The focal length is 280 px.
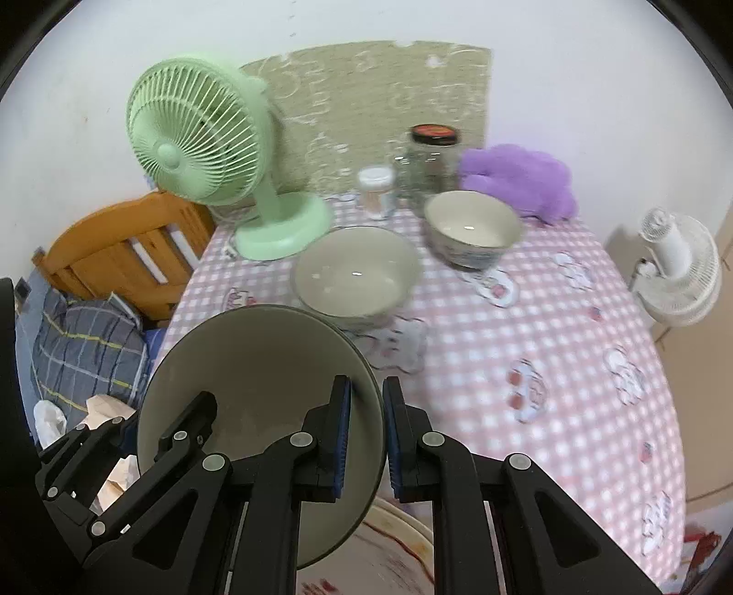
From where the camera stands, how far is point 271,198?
39.6cm

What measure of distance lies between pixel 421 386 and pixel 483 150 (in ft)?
1.335

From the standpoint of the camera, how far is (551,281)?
326mm

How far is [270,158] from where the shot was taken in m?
0.268

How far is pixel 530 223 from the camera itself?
40.3 cm

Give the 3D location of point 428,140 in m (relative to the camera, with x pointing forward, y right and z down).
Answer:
(0.318, 0.085, -0.231)

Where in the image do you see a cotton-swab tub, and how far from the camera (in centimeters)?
(376, 189), 38.6 centimeters

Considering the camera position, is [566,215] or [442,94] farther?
[566,215]

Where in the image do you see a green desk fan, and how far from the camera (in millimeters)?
[216, 150], 218 millimeters

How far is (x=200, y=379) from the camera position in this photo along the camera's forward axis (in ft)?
0.445

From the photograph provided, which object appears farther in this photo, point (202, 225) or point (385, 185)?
point (202, 225)

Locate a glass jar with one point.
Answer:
[429, 159]

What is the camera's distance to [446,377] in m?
0.269

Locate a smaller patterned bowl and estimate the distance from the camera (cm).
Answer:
[472, 226], 35.4 cm

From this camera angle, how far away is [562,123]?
1.089ft

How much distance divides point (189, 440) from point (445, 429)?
0.214 metres

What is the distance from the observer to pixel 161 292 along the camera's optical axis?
2.273ft

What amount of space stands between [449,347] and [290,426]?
19.3cm

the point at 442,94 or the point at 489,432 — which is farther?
the point at 442,94

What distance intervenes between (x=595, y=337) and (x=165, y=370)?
42.6 cm

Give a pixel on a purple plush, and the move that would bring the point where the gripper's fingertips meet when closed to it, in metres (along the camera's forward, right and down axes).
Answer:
(522, 180), offset (0.234, 0.253, -0.250)

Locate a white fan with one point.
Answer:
(678, 265)

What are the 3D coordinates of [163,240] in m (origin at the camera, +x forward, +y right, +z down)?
(0.535, -0.480, -0.176)
